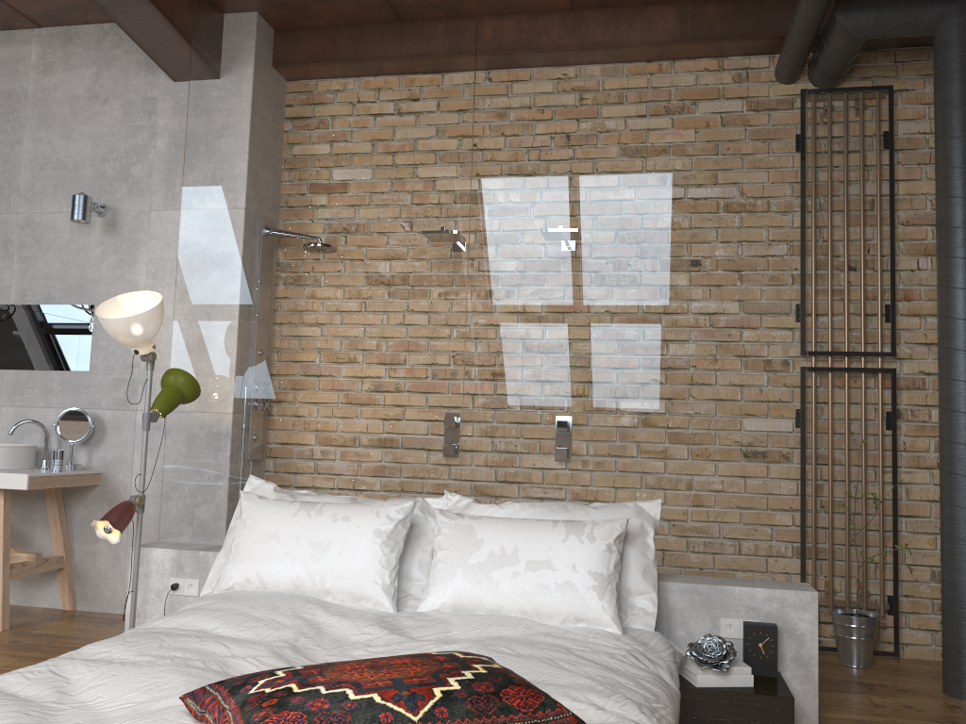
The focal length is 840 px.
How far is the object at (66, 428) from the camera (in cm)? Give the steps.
Opposite edges: (91, 418), (65, 469)
True span ≈ 31.4 cm
Apparent span = √((91 − 65)² + (469 − 418)²) = 57 px
Distance from the camera = focal length × true span ÷ apparent span = 840 × 31.4 ÷ 57 = 462.7 cm
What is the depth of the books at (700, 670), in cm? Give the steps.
Opposite edges: (679, 666), (750, 666)
True span ≈ 24.7 cm
Apparent span = 750 − 679 = 71 px
Distance from the camera = focal length × true span ÷ apparent span = 840 × 24.7 ÷ 71 = 292.2 cm
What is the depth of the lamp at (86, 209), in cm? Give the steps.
Opposite edges: (71, 208), (106, 208)
True span ≈ 20.0 cm
Apparent span = 106 − 71 = 35 px
Distance from the camera = focal length × true span ÷ apparent span = 840 × 20.0 ÷ 35 = 480.0 cm
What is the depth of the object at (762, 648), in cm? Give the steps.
Opposite edges: (760, 622), (760, 675)
True span ≈ 19.6 cm
Apparent span = 675 − 622 = 53 px
Distance from the camera = focal length × true span ÷ apparent span = 840 × 19.6 ÷ 53 = 310.6 cm
